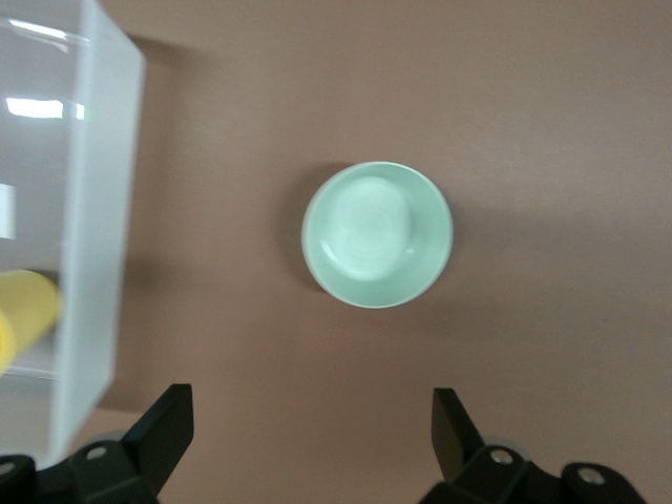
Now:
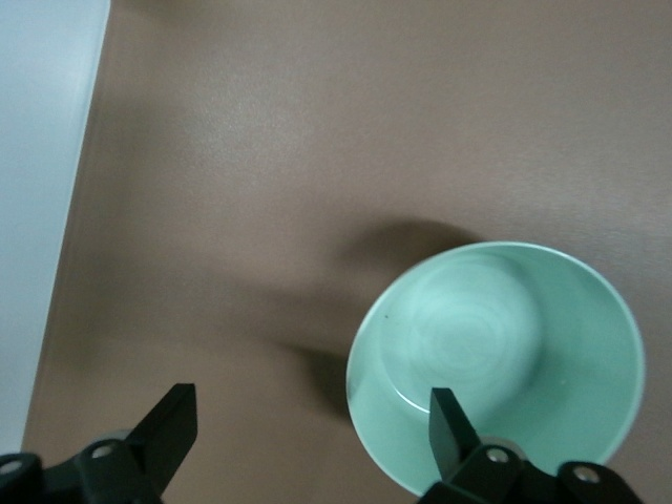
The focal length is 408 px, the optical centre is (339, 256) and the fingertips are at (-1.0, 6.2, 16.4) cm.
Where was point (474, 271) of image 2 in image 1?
[367, 187]
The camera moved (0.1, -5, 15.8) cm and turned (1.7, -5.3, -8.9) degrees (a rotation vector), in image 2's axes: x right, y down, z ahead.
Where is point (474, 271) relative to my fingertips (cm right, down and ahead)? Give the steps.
Same point in image 1: (367, 187)
Lens distortion: small
Without the rotation = (367, 187) rotated by (-1.7, 5.3, 8.9) degrees = (414, 207)
Shift in y = 207 - 271 = -64 px
Pixels from centre = 207 - 256 = -49 px
Depth = (focal length * move down - pixels from centre * move ahead) / shift = (408 * (-5) - (-49) * 15.8) / (-64) = (-2040 - (-774.2)) / (-64) = -1265.8 / (-64) = 19.8 cm
Right of the camera = (x - centre x) * depth / focal length = (474 - 339) * 19.8 / 408 = 6.6 cm
Down from the camera = (y - centre y) * depth / focal length = (271 - 256) * 19.8 / 408 = 0.7 cm
Offset = (right, down, depth) - fingertips = (6.6, 0.7, 19.8) - (-1.0, 6.2, 16.4) = (7.6, -5.5, 3.4) cm
Is that point where the fingertips would close? no
